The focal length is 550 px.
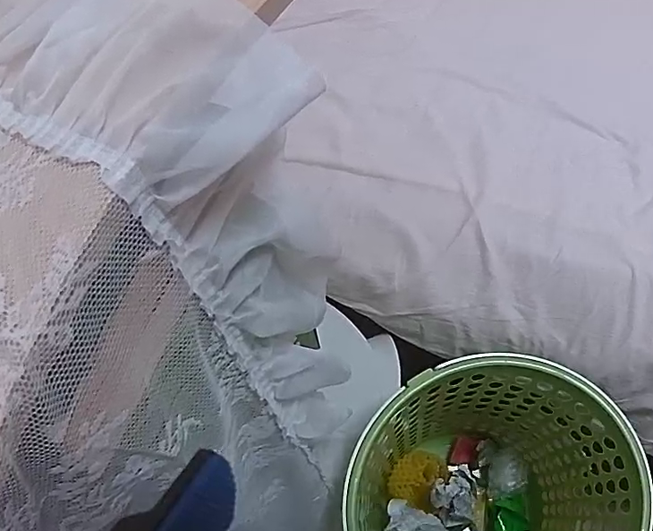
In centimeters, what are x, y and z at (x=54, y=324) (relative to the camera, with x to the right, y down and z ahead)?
(-9.9, 1.8, 18.1)

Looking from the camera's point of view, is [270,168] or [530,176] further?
[530,176]

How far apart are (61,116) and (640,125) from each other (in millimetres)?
616

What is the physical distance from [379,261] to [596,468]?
0.295 metres

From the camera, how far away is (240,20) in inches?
8.61

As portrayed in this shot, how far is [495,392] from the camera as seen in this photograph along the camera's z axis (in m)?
0.501

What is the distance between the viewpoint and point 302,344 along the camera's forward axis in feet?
1.180

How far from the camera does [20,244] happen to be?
192 mm

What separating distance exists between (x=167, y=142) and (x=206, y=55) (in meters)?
0.042

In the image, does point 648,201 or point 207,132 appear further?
point 648,201

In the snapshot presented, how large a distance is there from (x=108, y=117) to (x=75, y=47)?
0.048 metres

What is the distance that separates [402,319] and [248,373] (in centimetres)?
27.9

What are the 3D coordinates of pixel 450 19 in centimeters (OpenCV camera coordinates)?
(14.7, -32.6, 66.4)

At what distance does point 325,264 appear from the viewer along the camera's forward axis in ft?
1.041

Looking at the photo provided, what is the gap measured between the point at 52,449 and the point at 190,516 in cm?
12.8

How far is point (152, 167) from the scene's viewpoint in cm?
20.5

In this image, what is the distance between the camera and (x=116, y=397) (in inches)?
8.63

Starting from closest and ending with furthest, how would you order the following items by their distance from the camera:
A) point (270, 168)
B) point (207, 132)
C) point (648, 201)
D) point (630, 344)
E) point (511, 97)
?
point (207, 132) < point (270, 168) < point (630, 344) < point (648, 201) < point (511, 97)

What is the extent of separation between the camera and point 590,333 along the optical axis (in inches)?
19.35

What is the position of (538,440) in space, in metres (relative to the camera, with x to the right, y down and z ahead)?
(0.228, 0.191, 0.549)

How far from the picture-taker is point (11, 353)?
173 mm

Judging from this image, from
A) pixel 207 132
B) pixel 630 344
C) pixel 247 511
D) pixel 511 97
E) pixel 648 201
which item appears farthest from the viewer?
pixel 511 97

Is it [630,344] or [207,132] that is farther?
[630,344]
